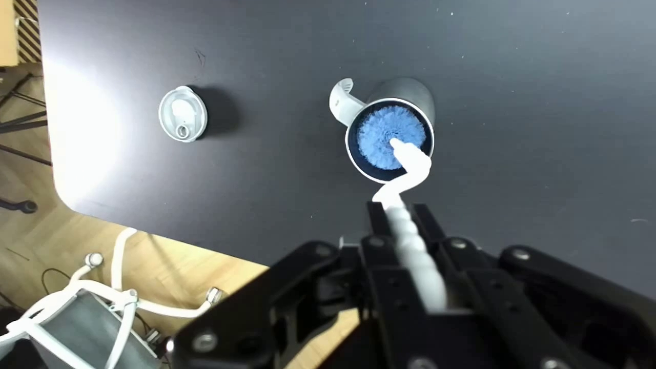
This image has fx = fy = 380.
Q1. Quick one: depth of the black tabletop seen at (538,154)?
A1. 55.6 centimetres.

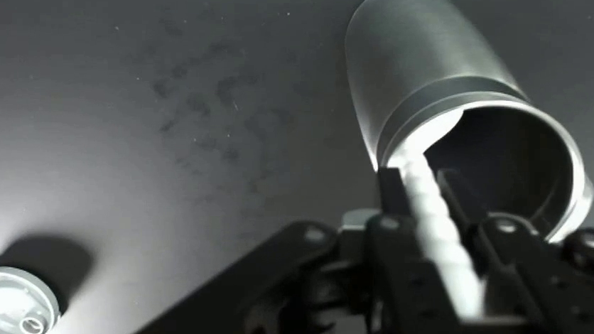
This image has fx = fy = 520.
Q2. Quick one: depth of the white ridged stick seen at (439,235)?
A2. 13.0 centimetres.

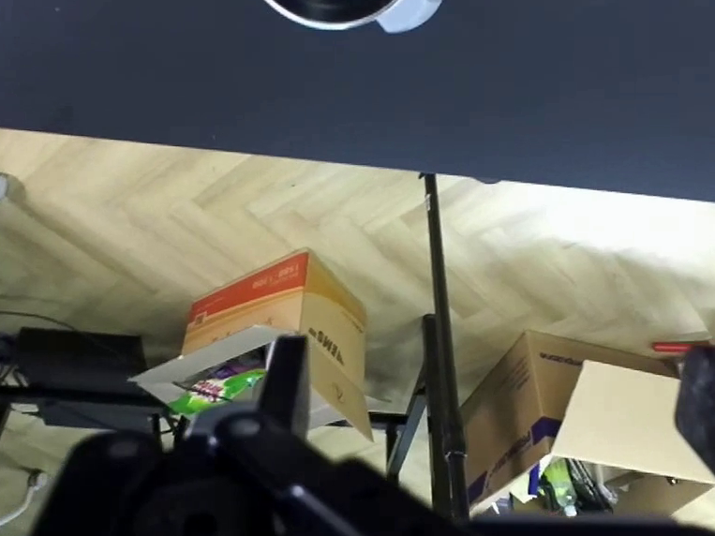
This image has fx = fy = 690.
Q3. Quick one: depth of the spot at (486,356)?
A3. 215.9 centimetres.

